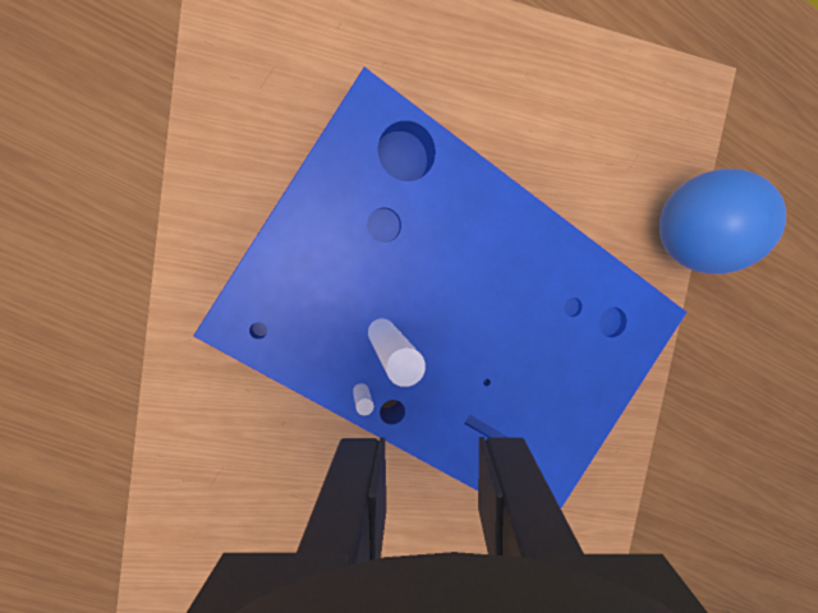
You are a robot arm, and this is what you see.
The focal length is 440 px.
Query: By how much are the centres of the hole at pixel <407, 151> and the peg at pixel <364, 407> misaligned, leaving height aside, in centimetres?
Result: ~12.0cm
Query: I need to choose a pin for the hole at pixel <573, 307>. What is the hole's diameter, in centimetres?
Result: ~1.1cm
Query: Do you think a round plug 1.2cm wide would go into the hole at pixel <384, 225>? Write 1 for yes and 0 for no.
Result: 1
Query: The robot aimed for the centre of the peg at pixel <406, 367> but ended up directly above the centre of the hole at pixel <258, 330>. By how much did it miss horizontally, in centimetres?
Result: ~5.9cm
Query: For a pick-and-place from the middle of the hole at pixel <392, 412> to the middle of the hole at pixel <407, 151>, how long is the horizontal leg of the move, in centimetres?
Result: ~13.0cm
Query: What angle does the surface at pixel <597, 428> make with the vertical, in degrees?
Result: ~90 degrees
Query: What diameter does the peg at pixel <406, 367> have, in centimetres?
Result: ~1.4cm
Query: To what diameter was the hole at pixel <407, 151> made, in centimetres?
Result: ~2.8cm
